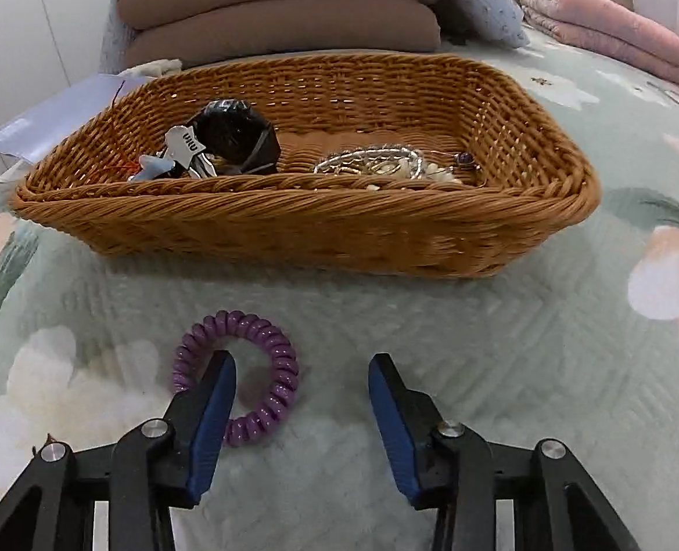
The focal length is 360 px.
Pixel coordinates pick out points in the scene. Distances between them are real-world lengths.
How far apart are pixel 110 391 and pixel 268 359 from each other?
0.074 meters

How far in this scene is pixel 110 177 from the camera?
0.671 ft

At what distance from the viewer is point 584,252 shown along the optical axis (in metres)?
0.167

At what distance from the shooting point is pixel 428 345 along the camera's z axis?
5.45 inches

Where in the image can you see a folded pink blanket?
(605, 23)

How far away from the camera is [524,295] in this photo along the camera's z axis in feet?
0.499

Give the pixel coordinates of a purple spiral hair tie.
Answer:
(245, 377)

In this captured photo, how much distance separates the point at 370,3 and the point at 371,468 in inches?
24.91

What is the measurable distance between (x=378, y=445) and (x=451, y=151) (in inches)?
7.38

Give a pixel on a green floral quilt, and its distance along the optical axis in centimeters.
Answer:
[478, 377], 12.7 centimeters

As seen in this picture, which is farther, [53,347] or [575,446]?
[53,347]

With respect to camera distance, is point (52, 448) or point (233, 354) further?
point (233, 354)

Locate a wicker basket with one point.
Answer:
(304, 226)

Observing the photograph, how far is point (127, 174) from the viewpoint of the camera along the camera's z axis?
0.724 feet

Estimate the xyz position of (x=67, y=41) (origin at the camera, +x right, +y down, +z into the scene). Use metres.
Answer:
(-1.016, -0.911, 0.839)

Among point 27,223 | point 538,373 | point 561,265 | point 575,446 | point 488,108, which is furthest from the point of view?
point 27,223

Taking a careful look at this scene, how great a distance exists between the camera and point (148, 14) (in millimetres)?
471

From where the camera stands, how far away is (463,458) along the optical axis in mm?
69

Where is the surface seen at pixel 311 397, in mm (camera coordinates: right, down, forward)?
(-10, 45, 126)

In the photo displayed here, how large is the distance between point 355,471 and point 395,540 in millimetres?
29

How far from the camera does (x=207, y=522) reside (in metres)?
0.093
